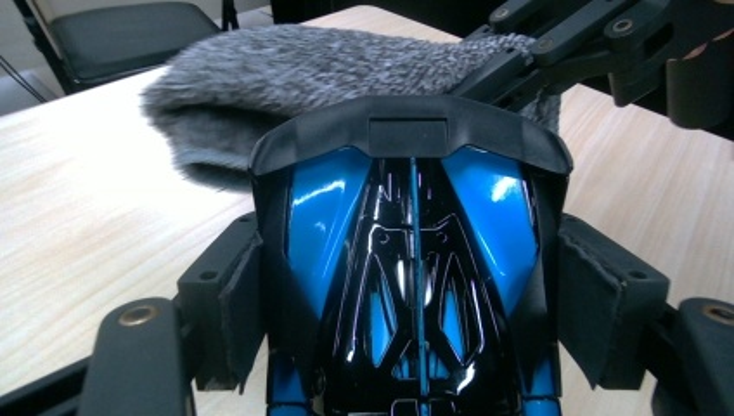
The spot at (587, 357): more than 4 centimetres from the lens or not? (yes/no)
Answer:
yes
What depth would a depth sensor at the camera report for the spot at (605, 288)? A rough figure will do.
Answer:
approx. 6 centimetres
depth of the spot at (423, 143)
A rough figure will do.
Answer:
approx. 8 centimetres
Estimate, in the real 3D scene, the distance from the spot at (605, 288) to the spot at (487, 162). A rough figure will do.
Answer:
approx. 3 centimetres
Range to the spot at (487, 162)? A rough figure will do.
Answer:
approx. 8 centimetres
